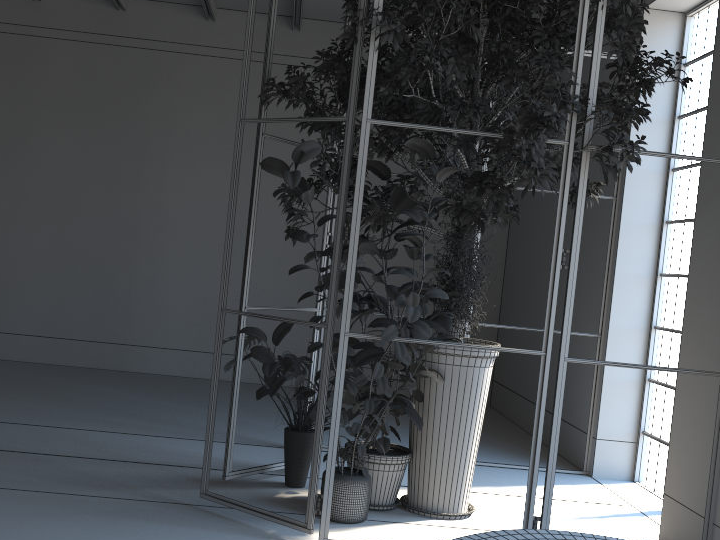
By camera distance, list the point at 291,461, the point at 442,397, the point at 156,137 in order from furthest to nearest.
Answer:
the point at 156,137, the point at 291,461, the point at 442,397

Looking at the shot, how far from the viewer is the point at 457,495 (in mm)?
5500

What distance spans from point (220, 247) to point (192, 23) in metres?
2.62

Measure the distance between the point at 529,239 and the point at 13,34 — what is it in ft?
20.7

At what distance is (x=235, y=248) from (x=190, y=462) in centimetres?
450

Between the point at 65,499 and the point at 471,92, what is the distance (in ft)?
11.3

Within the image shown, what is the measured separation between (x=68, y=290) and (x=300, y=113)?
3.41m

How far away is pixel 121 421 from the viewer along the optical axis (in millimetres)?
7361

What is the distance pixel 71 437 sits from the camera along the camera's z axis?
657 cm

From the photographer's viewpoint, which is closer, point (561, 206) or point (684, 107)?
point (561, 206)

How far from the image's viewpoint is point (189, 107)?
406 inches

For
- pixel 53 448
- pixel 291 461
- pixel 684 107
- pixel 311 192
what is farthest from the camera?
pixel 684 107

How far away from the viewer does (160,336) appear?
1032 cm

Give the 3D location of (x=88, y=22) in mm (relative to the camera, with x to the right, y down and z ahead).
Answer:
(-3138, -2859, 10207)

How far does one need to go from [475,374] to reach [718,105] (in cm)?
213

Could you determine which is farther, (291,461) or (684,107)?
(684,107)

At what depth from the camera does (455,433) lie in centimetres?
545

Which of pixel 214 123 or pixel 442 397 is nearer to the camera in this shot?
pixel 442 397

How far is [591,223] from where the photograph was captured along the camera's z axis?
7.83 metres

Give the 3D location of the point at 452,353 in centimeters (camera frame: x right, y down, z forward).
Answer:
(56, 51, 538)

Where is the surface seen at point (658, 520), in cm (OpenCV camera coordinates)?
(201, 169, 601)

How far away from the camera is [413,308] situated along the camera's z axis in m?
4.54

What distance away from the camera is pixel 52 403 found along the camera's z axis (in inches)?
308
